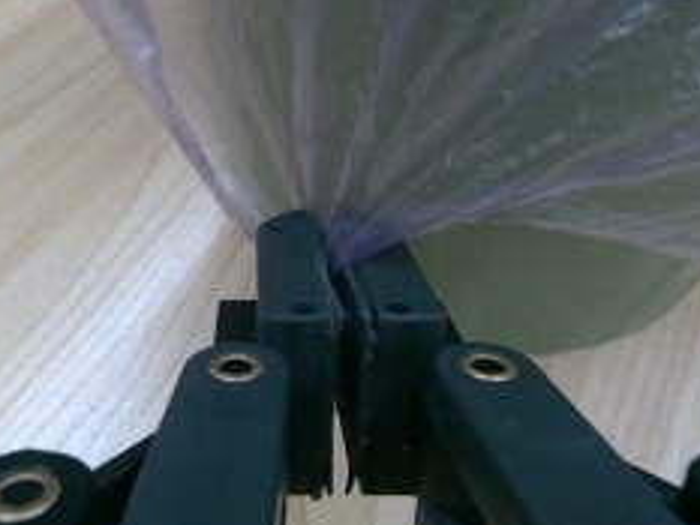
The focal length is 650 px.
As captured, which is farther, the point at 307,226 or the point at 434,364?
the point at 307,226

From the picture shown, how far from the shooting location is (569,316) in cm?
17.2

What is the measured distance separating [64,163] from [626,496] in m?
0.211

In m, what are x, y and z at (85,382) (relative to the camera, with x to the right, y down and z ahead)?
(-0.071, 0.033, 0.169)

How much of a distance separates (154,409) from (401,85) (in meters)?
0.113

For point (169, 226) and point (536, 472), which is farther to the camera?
point (169, 226)

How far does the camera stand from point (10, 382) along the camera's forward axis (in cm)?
16.7

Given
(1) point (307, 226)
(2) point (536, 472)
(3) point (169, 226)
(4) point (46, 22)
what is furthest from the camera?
(4) point (46, 22)

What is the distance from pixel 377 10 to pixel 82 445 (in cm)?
12.8

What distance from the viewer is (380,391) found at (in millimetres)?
86

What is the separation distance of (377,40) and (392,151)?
17 millimetres

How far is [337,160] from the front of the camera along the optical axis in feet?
0.334

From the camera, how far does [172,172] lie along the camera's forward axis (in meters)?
0.221

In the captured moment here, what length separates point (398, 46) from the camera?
0.090 metres

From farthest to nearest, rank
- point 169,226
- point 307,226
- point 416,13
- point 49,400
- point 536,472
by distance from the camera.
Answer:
point 169,226 → point 49,400 → point 307,226 → point 416,13 → point 536,472

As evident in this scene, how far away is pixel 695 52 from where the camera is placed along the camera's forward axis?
8.8 cm

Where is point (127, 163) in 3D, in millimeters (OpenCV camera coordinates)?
(-78, -35, 222)

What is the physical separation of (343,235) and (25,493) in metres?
0.062

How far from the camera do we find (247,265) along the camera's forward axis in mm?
199

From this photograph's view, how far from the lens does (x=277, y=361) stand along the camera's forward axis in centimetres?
7.6

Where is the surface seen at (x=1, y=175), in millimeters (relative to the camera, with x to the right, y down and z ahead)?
(-122, -30, 214)

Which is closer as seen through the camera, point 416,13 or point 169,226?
point 416,13
